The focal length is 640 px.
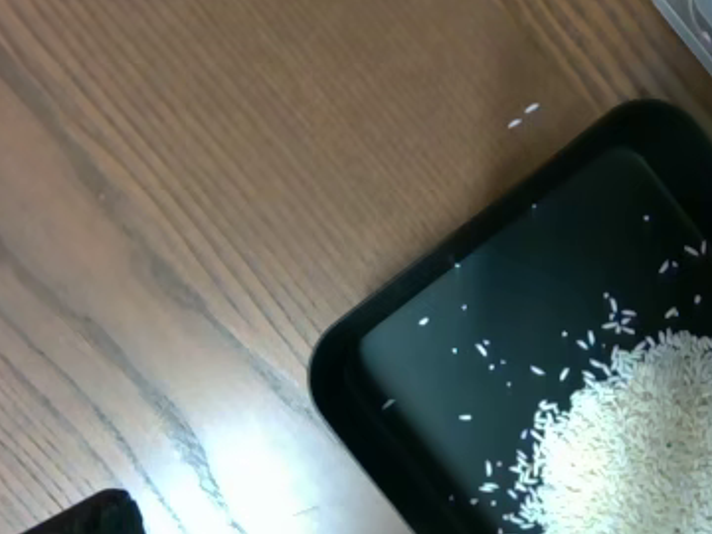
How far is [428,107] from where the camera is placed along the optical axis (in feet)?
0.951

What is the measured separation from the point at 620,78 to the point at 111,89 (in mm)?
228

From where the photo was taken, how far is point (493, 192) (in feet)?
0.934

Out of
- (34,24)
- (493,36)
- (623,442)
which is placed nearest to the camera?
(623,442)

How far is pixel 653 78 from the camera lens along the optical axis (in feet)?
0.919

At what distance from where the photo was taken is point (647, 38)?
11.08 inches

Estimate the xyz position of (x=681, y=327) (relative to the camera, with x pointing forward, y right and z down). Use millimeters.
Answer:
(270, 145, 27)

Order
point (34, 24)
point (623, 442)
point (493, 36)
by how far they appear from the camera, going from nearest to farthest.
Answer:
point (623, 442), point (493, 36), point (34, 24)

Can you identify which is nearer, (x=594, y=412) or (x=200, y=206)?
(x=594, y=412)

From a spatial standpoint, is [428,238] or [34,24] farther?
[34,24]

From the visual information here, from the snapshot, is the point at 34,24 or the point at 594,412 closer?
the point at 594,412

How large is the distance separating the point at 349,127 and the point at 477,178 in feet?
0.203

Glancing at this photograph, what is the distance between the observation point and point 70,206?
304mm

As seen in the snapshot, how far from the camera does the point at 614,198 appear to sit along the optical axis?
10.88 inches

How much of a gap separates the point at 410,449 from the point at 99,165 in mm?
186

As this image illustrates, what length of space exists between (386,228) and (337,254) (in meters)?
0.025

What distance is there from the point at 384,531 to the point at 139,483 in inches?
4.33

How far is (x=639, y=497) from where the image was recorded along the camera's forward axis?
26.7 centimetres

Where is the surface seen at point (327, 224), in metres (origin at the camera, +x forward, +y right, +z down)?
(0.291, -0.012, -0.019)

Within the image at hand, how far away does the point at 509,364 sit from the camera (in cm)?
27.7

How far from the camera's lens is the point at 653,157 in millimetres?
274

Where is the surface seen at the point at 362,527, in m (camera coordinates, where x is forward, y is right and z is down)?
(0.282, 0.003, 0.115)

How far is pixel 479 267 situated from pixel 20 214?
20.4cm
